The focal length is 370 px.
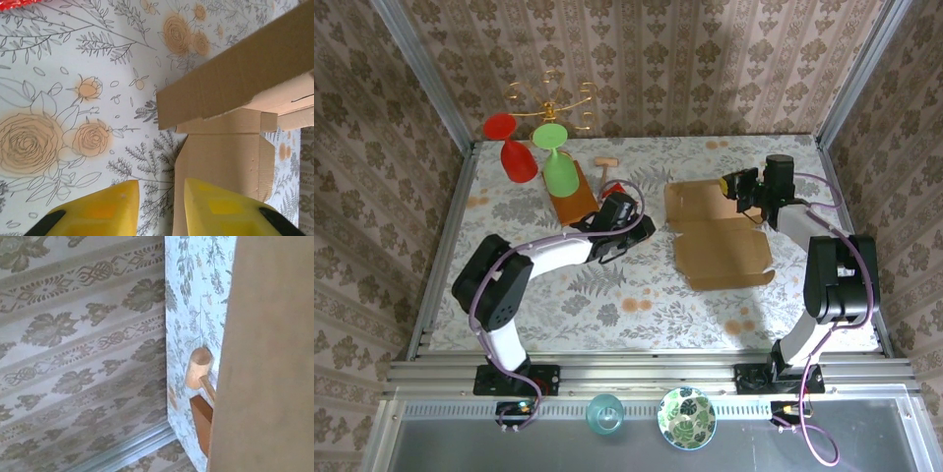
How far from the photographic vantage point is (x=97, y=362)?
0.60 metres

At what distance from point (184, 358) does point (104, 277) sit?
17.3 centimetres

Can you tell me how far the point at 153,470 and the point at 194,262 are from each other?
0.65 meters

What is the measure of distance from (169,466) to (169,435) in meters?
0.08

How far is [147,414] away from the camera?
0.86 metres

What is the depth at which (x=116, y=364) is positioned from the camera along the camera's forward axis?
63.8cm

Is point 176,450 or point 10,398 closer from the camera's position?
point 10,398

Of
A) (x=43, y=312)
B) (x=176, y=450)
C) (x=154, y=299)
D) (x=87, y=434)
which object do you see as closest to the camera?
(x=43, y=312)

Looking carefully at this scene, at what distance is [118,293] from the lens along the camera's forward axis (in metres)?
0.50

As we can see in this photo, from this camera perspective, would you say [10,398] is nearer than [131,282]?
No

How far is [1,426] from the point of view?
0.62 metres

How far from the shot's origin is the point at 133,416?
2.738 ft

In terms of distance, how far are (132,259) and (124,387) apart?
1.005 ft

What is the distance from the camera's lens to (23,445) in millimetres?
701

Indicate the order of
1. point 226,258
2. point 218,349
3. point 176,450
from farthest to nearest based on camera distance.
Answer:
point 176,450
point 218,349
point 226,258

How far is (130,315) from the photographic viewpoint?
0.55 m

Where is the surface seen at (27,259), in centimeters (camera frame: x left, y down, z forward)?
(13.2, -9.8, 40.2)

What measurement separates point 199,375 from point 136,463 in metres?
0.53

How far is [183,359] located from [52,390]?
214 mm

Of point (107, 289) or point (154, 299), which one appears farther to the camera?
point (154, 299)

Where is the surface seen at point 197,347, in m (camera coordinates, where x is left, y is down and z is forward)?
(-0.054, -0.009, 0.484)

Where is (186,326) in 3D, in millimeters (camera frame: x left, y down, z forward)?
(-41, -37, 488)

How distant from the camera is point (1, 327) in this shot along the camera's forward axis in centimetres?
46.1
